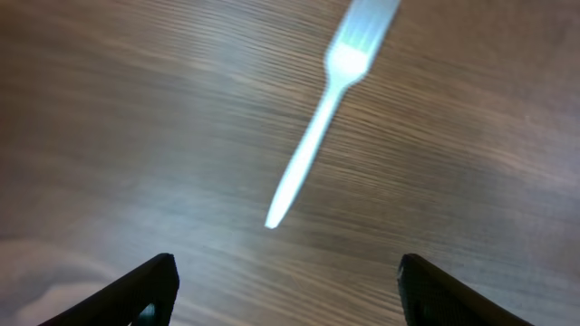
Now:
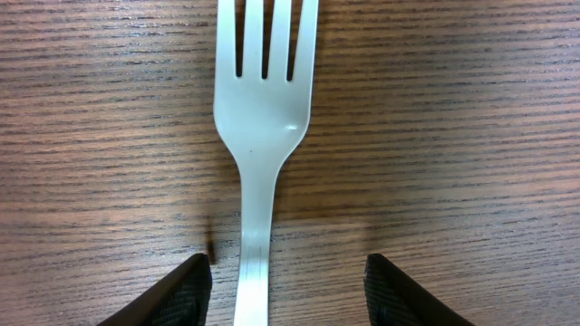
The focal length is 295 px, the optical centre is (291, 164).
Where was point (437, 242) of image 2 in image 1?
[404, 157]
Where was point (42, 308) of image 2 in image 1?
[206, 121]
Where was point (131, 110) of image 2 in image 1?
[293, 42]
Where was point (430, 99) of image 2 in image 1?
[420, 81]
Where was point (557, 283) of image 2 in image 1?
[460, 208]
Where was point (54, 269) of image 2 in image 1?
[222, 103]
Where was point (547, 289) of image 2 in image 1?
[454, 210]
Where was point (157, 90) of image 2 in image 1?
[307, 37]
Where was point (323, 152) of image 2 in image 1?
[365, 89]
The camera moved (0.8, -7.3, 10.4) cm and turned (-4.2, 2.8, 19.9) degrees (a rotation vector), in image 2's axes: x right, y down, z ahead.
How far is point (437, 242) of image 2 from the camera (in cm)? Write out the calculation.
Match in image 1: (404, 157)
Lens distortion: small
Without the rotation = (404, 157) rotated by (4.2, -2.8, -19.9) degrees = (376, 101)
Shift in y = 101 - 242 = -141 px
Pixels from centre = 101 - 164 = -63 px
Depth = (focal length * move down - pixels from centre * move ahead) / shift = (295 * (-7.3) - (-63) * 10.4) / (-141) = (-2153.5 - (-655.2)) / (-141) = -1498.3 / (-141) = 10.6 cm
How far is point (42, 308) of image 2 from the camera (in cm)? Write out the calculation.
Match in image 1: (206, 121)
Lens distortion: small
Without the rotation = (206, 121) rotated by (4.2, -2.8, -19.9) degrees = (176, 133)
Shift in y = 133 - 308 = -175 px
Pixels from centre = 133 - 164 = -31 px
Depth = (focal length * move down - pixels from centre * move ahead) / shift = (295 * (-7.3) - (-31) * 10.4) / (-175) = (-2153.5 - (-322.4)) / (-175) = -1831.1 / (-175) = 10.5 cm
